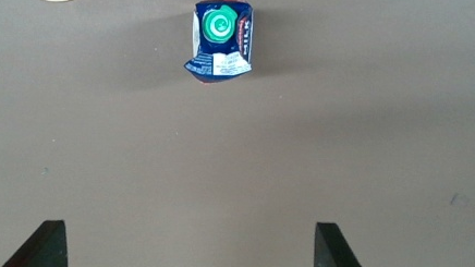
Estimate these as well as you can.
Does pointing the jaws straight at the green cap require an upward or a downward shift in the gripper camera image?
=> up
Project the fingertip-to-green cap vector onto the approach axis: how long is it? Roughly is fine.
=> 0.25 m
So is the green cap left of the fingers, or right of them?
=> right
